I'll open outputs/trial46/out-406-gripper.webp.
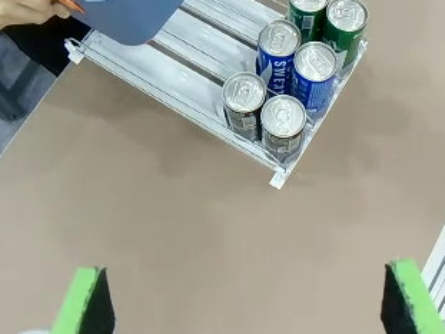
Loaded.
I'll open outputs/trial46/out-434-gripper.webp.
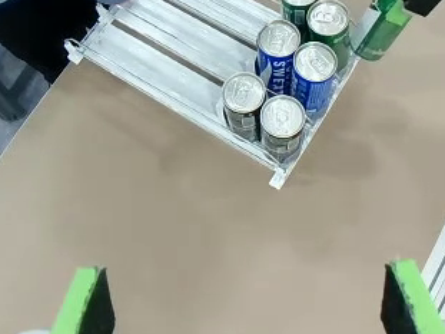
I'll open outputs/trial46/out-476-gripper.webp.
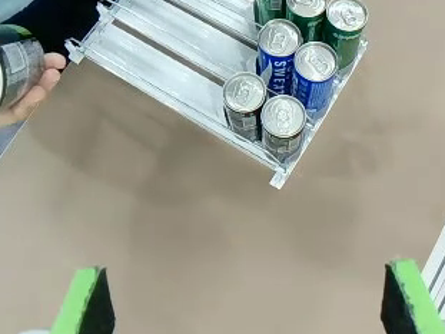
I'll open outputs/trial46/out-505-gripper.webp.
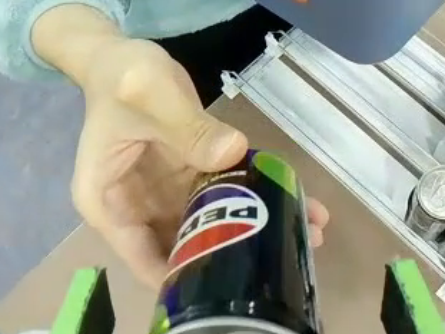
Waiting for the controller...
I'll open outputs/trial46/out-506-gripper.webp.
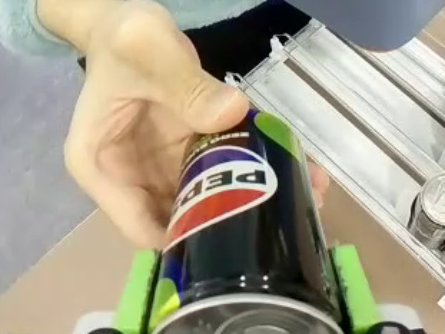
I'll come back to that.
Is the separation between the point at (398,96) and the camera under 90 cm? yes
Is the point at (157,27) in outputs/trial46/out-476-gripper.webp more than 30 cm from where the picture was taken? yes
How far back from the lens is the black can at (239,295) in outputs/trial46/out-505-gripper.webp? about 12 cm
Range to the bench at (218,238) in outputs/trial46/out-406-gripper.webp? about 68 cm
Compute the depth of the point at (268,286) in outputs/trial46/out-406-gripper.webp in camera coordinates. about 66 cm
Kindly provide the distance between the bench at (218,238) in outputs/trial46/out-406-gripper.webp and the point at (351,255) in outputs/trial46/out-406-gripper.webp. about 18 cm
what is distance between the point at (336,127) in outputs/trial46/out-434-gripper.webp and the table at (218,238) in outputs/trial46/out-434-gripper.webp about 22 cm
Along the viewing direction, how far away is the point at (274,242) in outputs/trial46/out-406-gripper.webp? about 67 cm
